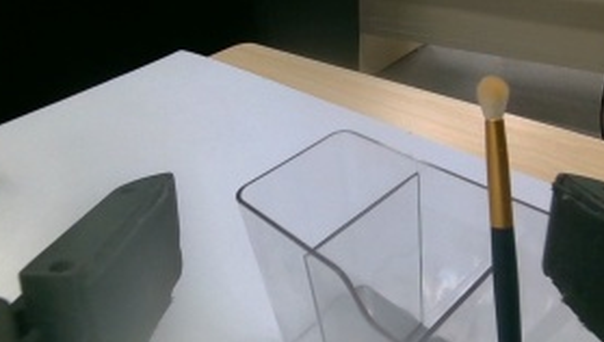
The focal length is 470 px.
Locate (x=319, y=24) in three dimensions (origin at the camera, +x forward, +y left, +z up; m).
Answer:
(1.378, -0.052, 0.429)

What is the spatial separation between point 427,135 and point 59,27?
94.3cm

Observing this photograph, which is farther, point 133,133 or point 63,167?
point 133,133

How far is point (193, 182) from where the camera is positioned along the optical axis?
14.85 inches

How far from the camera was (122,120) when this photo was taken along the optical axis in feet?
1.64

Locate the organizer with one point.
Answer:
(340, 224)

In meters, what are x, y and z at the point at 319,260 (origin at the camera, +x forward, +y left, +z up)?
(0.147, -0.006, -0.028)

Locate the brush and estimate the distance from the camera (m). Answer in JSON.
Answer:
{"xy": [501, 258], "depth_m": 0.143}

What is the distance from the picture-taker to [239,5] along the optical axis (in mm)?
1368

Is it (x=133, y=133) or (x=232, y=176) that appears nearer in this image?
(x=232, y=176)

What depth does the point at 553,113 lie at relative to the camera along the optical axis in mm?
1488

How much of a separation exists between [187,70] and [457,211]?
479 mm

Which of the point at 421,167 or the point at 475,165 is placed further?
the point at 475,165

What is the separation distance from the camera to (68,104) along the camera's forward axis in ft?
1.83

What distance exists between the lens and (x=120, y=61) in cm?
116.3

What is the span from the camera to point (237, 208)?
0.34 meters

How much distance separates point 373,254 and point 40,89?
3.562 ft

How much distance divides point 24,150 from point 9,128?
0.07m

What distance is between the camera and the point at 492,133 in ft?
0.48
